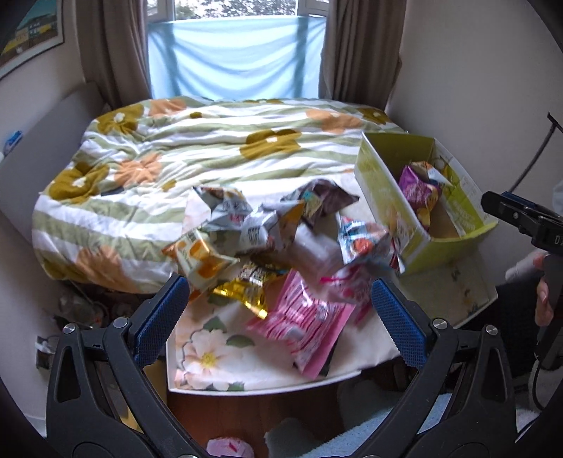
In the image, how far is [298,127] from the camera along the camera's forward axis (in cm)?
100.7

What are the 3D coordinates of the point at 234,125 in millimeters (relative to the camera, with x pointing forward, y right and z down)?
(989, -233, -453)

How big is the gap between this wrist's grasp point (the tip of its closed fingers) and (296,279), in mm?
206

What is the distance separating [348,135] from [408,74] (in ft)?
2.48

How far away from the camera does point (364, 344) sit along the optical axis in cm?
29.3

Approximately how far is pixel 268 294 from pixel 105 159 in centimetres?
99.7

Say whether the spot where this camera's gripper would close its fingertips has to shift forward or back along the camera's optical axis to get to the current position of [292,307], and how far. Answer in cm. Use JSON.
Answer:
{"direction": "forward", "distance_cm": 15.2}

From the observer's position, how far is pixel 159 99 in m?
1.05

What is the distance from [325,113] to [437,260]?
3.211 ft

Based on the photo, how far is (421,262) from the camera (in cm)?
33.4

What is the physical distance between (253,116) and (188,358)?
109.5 centimetres

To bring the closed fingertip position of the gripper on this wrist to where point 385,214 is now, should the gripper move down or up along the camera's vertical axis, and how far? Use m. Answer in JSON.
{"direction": "up", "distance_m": 0.039}

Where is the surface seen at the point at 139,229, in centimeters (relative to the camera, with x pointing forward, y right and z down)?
(65.4, -50.7, 4.3)

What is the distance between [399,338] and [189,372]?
323mm

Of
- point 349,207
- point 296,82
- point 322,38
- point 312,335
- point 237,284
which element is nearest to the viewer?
point 312,335

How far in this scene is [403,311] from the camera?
77mm

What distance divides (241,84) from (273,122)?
649mm

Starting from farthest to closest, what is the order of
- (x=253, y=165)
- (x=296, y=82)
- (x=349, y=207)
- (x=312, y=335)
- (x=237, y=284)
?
(x=296, y=82), (x=253, y=165), (x=349, y=207), (x=237, y=284), (x=312, y=335)

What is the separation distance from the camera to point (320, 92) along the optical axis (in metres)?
1.43

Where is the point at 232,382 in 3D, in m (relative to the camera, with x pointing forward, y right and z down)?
(0.250, -0.075, 0.249)

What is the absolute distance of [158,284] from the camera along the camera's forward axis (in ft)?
2.04

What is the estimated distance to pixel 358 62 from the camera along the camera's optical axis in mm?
1154

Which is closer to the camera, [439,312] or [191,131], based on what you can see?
[439,312]

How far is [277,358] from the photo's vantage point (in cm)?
28.5

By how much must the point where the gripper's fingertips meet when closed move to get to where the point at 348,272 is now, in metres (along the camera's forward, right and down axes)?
(0.201, 0.108, 0.055)

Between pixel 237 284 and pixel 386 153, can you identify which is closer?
pixel 237 284
